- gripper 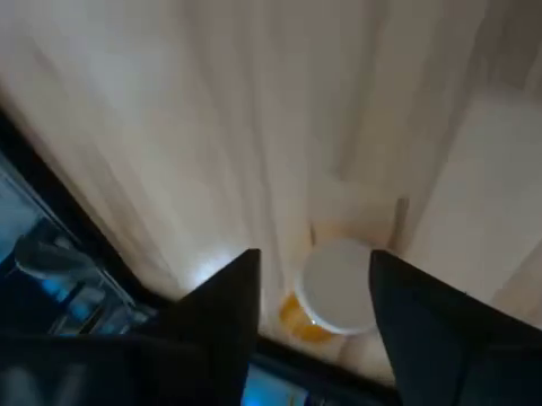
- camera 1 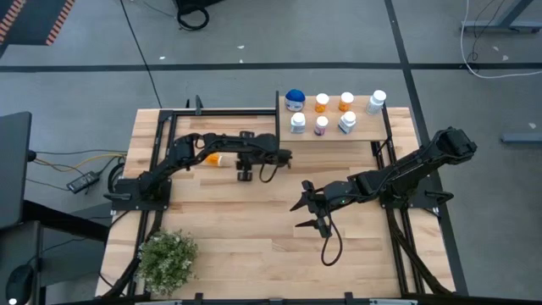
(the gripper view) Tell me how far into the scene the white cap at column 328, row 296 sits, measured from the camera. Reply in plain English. The camera sees the white cap at column 328, row 296 at a depth of 15.4 centimetres.
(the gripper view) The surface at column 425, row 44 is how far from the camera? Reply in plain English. The distance between the lens and the surface at column 425, row 44 is 9.5 centimetres.
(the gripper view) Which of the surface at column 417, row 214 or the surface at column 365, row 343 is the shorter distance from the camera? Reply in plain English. Comparing the surface at column 417, row 214 with the surface at column 365, row 343, the nearer to the camera is the surface at column 417, row 214.
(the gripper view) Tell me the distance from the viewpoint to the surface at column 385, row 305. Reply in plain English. Along the camera's viewing axis, the surface at column 385, row 305 is 9.1 centimetres out.
